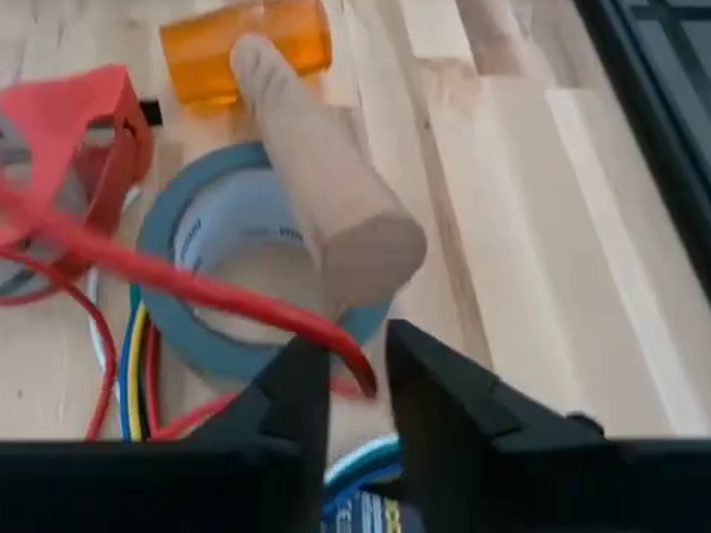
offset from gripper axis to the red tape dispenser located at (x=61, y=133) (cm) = left by 12.5; up by 3.4
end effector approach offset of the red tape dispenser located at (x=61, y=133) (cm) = 13.2
